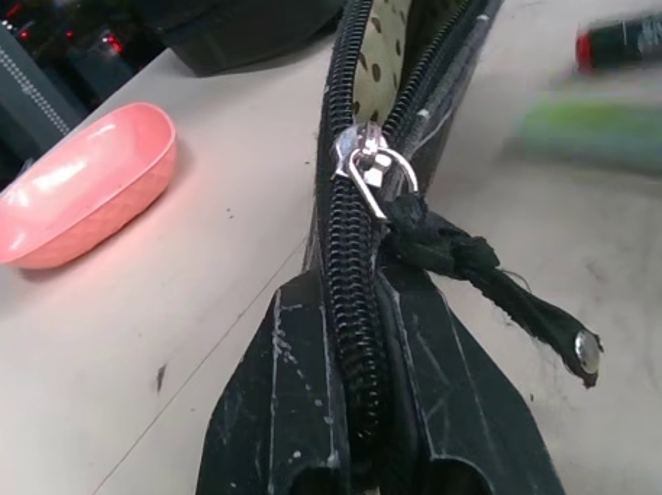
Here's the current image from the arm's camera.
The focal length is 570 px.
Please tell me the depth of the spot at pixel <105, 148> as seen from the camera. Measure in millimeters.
430 mm
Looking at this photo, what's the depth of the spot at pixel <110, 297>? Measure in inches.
13 in
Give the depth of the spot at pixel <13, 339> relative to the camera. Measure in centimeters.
34 cm
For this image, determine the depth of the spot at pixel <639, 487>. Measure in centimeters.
14 cm
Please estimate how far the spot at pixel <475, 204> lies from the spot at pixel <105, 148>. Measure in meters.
0.31 m
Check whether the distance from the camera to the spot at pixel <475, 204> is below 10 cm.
no
